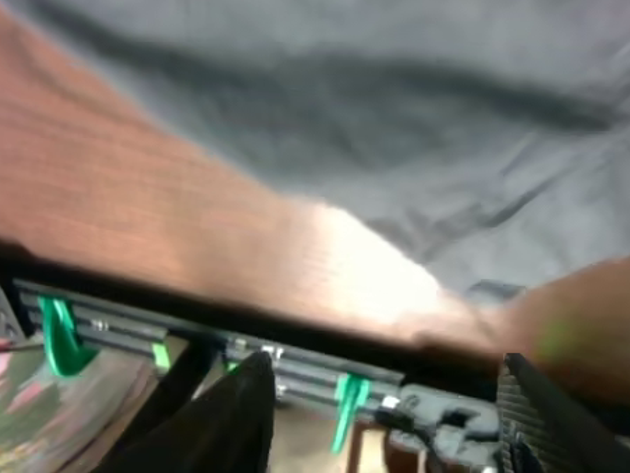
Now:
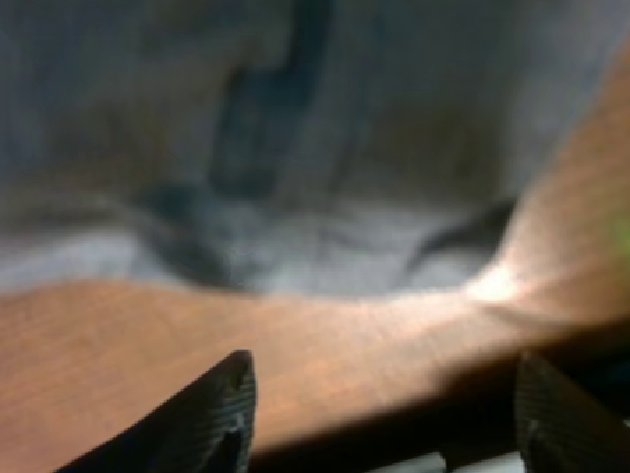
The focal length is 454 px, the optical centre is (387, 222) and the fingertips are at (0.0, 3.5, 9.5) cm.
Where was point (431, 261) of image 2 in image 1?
[478, 290]
